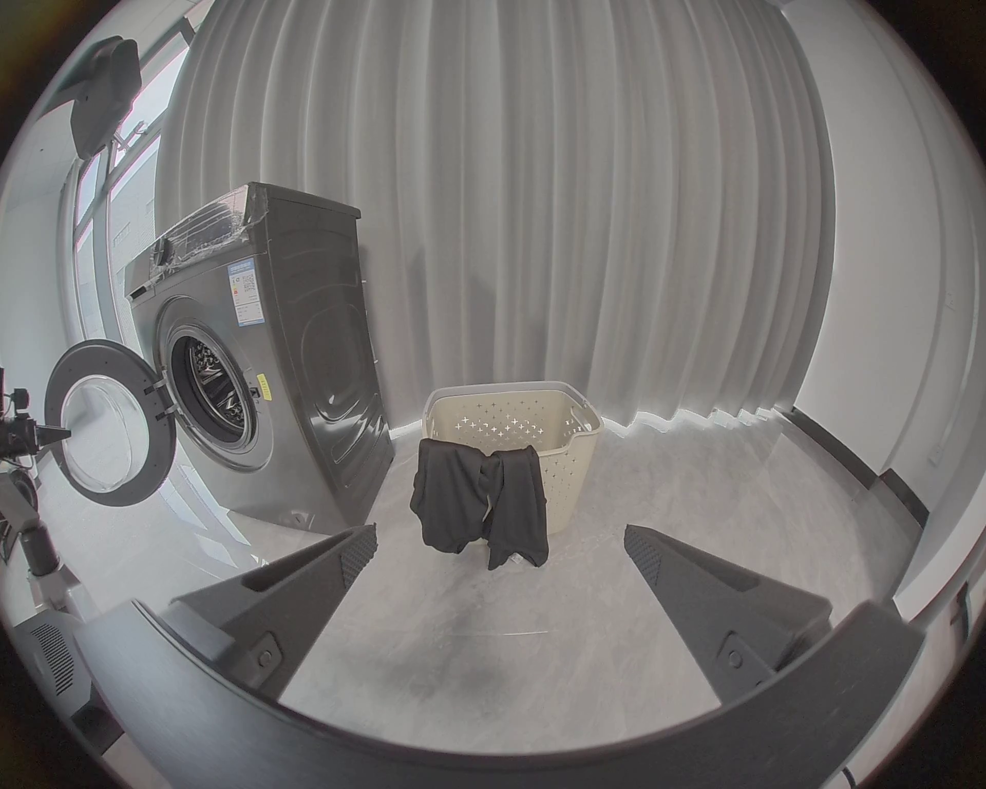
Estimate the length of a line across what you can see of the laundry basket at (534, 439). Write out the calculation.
Physical size ~ 37.6 cm
Edges: (465, 386), (584, 478)
Size in the image = sqrt((584 - 465)**2 + (478 - 386)**2) = 150 px
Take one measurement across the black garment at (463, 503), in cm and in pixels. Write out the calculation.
Physical size ~ 27.0 cm
Edges: (410, 500), (545, 510)
Size in the image = sqrt((545 - 410)**2 + (510 - 500)**2) = 135 px
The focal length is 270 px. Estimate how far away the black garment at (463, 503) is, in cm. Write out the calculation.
Distance = focal length * physical size / size in the image = 270 * 27.0 / 135 = 54.0 cm
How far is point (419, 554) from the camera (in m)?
0.62
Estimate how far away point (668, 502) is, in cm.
74.0
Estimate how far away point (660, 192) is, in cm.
68.5
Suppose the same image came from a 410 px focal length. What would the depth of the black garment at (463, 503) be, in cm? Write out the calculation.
Distance = focal length * physical size / size in the image = 410 * 27.0 / 135 = 82.0 cm
